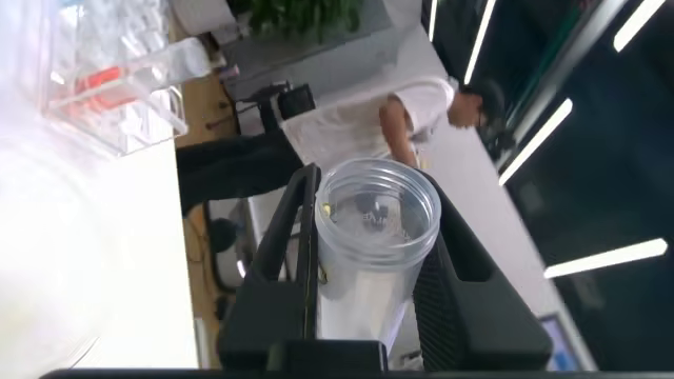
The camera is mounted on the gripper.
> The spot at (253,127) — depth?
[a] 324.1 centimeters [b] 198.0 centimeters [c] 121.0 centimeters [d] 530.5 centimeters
a
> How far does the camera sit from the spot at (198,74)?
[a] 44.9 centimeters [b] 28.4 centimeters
b
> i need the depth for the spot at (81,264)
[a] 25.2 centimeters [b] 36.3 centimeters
a
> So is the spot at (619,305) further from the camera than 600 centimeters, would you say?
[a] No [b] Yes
a
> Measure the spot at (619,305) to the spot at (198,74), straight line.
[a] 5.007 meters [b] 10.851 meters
a
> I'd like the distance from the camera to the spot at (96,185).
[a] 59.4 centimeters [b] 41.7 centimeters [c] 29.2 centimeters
c
